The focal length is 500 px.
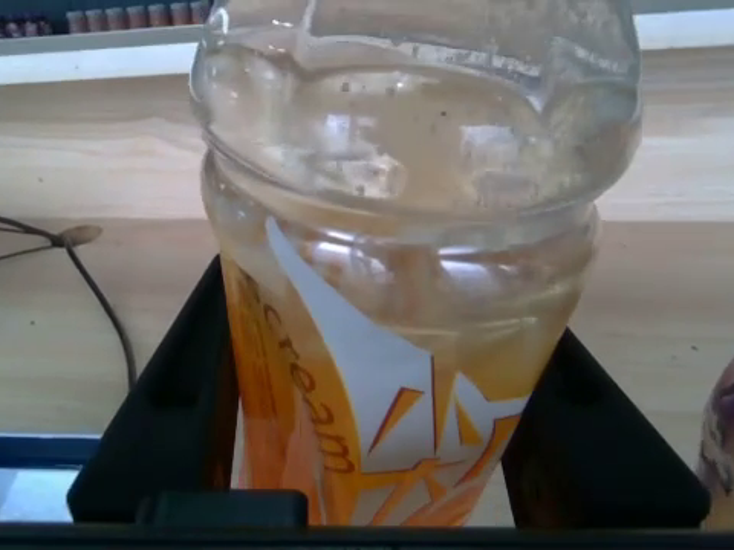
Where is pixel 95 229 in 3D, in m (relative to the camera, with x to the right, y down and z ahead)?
(-0.271, -0.045, 0.479)

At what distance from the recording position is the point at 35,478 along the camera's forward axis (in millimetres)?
166

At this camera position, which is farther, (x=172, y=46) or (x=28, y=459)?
(x=172, y=46)

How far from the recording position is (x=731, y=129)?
14.83 inches

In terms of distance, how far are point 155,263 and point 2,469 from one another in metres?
0.27

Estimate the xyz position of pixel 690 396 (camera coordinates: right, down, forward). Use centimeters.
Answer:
(16.7, 6.3, 27.7)

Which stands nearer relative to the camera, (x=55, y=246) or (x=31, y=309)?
(x=31, y=309)

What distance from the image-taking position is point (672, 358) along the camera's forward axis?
0.30 meters

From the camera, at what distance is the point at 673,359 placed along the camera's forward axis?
300mm

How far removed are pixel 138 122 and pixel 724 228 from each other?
492 mm

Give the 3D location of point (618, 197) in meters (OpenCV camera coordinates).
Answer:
(0.197, -0.061, 0.416)

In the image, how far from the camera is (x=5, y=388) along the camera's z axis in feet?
0.98

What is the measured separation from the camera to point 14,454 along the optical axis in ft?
0.57

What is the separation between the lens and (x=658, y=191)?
0.41m

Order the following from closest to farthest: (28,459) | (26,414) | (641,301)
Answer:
1. (28,459)
2. (26,414)
3. (641,301)

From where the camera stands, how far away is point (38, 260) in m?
0.43

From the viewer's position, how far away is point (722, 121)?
1.229 ft

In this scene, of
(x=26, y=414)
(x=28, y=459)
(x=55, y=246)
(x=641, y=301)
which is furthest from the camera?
(x=55, y=246)

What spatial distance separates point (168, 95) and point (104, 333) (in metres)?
0.21

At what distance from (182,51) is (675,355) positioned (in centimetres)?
35.0

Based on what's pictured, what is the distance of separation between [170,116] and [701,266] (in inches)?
17.08

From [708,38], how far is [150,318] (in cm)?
37.8

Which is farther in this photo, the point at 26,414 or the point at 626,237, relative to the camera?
the point at 626,237
